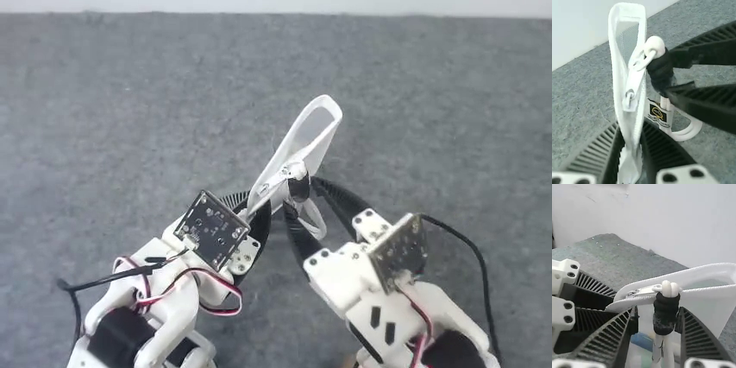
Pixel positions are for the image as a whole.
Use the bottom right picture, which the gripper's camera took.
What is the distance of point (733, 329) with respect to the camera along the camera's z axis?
35.6 cm

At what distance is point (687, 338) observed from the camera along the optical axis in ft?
0.30

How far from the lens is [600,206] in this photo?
79.4 cm

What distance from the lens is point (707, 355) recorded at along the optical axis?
0.08 m

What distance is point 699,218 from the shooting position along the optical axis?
512 millimetres

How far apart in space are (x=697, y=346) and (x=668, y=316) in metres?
0.04

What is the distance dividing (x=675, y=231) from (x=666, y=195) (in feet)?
0.39

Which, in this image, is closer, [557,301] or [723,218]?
[557,301]

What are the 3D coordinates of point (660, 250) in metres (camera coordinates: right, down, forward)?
(0.061, -0.092, 0.627)

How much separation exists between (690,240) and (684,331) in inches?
19.12

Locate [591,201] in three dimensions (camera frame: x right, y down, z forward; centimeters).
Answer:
(-24.2, -34.8, 81.9)

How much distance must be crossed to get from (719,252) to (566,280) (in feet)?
1.49

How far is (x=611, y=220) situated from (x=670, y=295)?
2.380 feet

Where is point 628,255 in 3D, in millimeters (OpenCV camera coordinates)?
(-51, -69, 581)

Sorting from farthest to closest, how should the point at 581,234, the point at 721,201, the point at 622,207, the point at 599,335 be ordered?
the point at 581,234, the point at 622,207, the point at 721,201, the point at 599,335

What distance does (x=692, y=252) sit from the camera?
0.55 metres

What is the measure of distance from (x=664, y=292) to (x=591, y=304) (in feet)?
0.24

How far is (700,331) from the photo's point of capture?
3.75 inches

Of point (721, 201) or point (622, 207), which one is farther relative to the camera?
point (622, 207)

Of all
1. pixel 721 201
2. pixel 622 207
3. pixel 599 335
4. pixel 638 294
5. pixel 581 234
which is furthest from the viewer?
pixel 581 234

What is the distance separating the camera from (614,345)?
0.09 metres

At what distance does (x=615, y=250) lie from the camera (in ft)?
1.98

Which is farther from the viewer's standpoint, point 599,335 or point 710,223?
point 710,223
